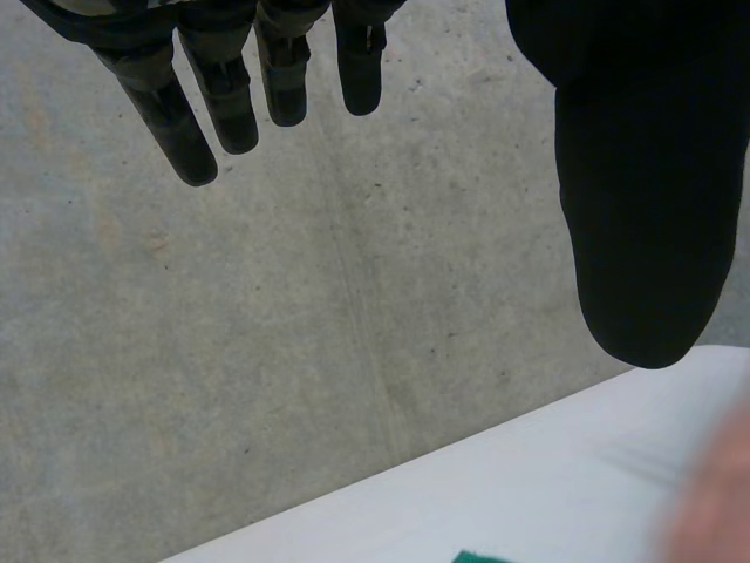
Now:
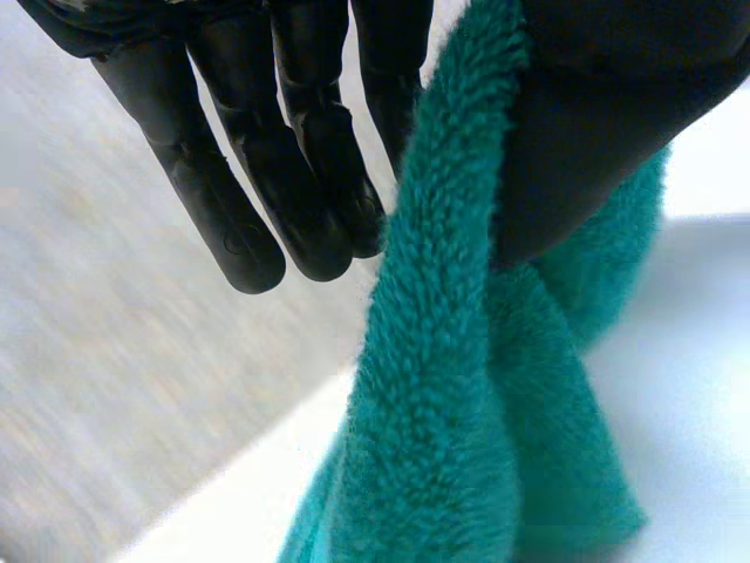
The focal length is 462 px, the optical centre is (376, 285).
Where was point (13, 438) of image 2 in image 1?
[5, 448]
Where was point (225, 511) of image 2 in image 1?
out of view
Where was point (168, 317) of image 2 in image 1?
[196, 380]
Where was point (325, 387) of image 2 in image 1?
[310, 496]
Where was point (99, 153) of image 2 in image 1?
[199, 216]
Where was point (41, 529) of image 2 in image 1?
out of view
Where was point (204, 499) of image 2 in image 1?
out of view
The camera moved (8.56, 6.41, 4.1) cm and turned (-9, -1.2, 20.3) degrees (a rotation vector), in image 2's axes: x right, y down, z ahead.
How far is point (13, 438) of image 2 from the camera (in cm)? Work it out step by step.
In image 1: (5, 448)
Lens distortion: small
With the camera's turn undone = (5, 448) rotated by (9, 1.2, -20.3) degrees = (103, 476)
Disparity in x = 103 - 13 = 90 px
Pixels from centre = 103 - 376 = -273 px
Depth = (focal length * move right - pixels from centre * move ahead) / disparity = (462 * 8.56 - (-273) * 4.1) / 90 = (3954.72 - (-1119.3)) / 90 = 5074.02 / 90 = 56.4 cm
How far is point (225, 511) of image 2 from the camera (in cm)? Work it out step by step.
In image 1: out of view, so can't triangulate
Depth ≈ 52.0 cm
